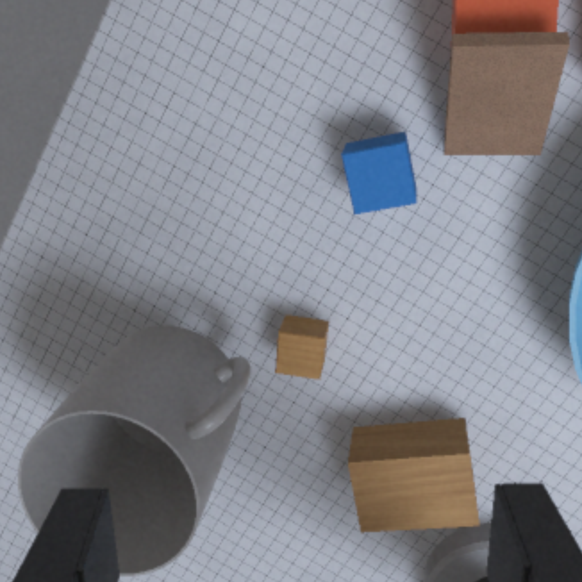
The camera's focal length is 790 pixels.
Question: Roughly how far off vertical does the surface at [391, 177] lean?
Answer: 90 degrees

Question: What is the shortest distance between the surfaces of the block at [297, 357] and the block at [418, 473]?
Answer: 0.047 m

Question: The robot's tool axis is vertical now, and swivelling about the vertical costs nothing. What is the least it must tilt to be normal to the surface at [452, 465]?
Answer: 1 degree

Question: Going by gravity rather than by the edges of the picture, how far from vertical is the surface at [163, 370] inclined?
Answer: 1 degree

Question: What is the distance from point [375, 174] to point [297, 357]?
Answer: 0.118 m

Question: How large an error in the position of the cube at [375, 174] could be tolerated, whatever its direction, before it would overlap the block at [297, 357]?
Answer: 0.076 m

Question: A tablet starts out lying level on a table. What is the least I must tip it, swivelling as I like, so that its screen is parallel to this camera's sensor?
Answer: 23 degrees

